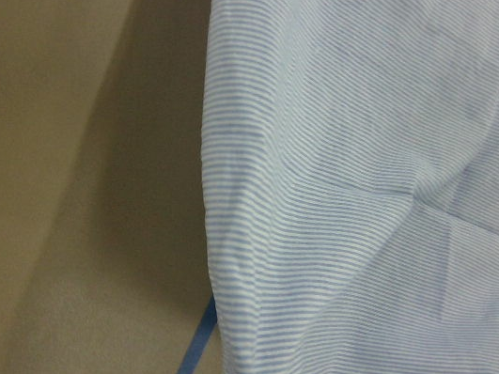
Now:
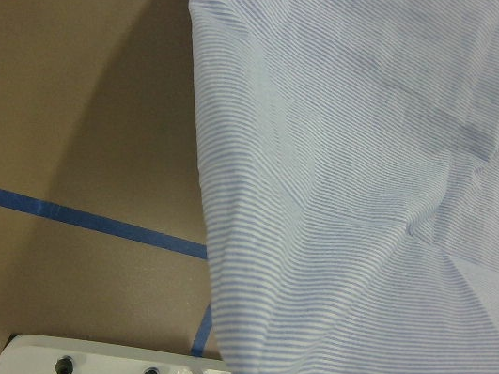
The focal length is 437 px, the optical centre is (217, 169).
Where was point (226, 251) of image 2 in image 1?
moved
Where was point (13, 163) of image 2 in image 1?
out of view
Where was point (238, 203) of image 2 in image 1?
moved
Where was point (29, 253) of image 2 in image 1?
out of view
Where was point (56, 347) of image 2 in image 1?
out of view
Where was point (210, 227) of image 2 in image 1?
moved
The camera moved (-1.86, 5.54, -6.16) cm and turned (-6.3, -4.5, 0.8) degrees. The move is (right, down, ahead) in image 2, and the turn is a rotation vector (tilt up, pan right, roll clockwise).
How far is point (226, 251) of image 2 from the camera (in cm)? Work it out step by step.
Match in image 1: it moved, so can't triangulate
Depth ≈ 16.6 cm
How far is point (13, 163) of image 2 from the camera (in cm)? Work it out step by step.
Match in image 1: out of view, so can't triangulate
Depth ≈ 25.4 cm
